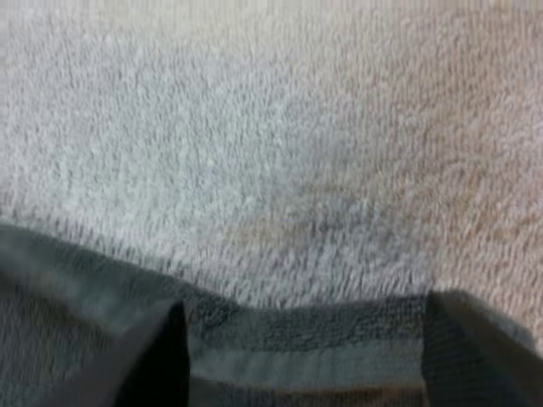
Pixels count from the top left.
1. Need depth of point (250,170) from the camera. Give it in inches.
Estimated at 8.7 inches.
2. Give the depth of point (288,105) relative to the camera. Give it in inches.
Roughly 8.8 inches from the viewpoint.
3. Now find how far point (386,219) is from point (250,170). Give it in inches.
Straight line: 2.4 inches.
